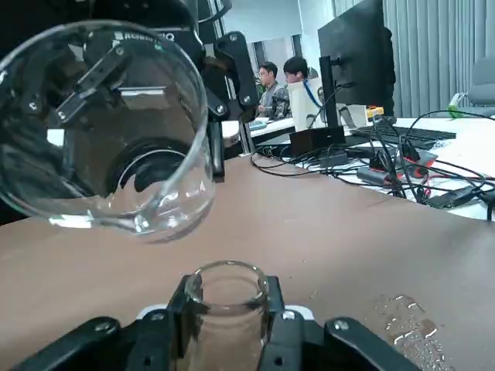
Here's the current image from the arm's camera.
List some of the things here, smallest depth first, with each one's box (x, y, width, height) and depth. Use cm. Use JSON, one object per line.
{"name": "black keyboard", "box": [353, 121, 103, 29], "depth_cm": 88.2}
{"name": "black power adapter", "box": [319, 151, 30, 17], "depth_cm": 89.7}
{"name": "black box", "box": [290, 126, 56, 31], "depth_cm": 98.1}
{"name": "black computer monitor", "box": [319, 0, 76, 115], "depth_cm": 99.3}

